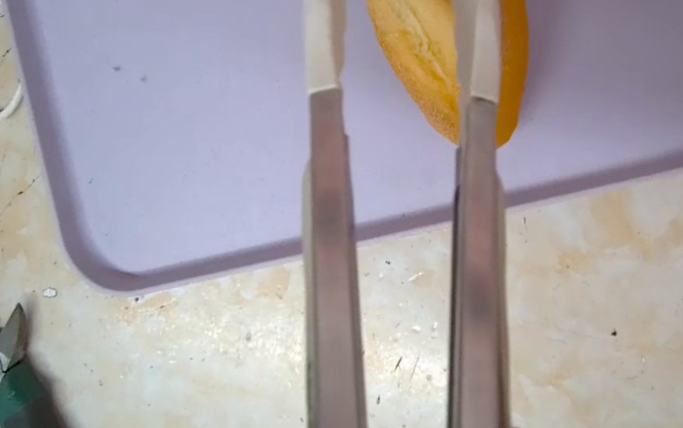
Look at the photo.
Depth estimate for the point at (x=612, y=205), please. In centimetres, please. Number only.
24.7

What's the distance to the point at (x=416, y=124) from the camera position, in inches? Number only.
10.1

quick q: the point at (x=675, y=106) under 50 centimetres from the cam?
Yes.

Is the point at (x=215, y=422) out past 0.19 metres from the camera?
Yes.

